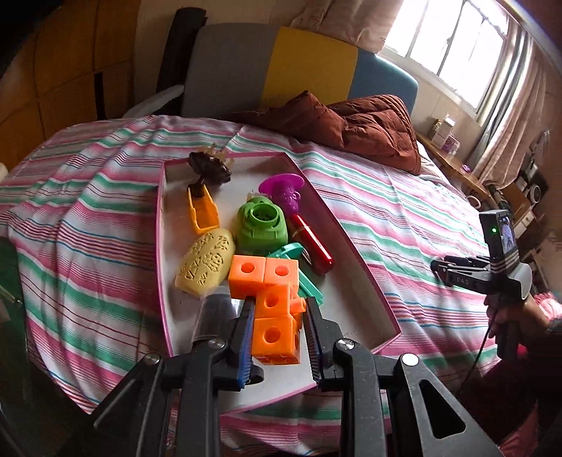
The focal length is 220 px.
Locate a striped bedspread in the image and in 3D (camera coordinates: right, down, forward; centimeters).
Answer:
(404,211), at (24.1, -6.6, 36.3)

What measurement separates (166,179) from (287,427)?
318mm

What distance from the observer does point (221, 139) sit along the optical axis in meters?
0.364

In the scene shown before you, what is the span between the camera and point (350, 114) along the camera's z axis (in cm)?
57.0

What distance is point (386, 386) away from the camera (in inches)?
2.40

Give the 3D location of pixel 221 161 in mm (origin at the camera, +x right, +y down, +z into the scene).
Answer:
(-68, -98, 233)

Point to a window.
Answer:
[450,39]

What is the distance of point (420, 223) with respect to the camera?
360 millimetres

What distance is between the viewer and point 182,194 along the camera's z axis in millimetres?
254

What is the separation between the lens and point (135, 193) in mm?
246

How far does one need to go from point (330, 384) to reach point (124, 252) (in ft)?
0.748

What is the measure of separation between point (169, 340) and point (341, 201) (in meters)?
0.283

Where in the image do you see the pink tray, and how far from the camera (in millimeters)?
(369,281), 199 millimeters

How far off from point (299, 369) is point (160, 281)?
0.440 ft

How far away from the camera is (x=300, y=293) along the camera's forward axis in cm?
16.5

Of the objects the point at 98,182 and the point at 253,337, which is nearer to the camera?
the point at 253,337

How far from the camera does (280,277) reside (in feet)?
0.375

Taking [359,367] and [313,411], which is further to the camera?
[313,411]

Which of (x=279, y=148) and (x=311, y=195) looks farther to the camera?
(x=279, y=148)

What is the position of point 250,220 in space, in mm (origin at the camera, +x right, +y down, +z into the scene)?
(-26, -23, 196)
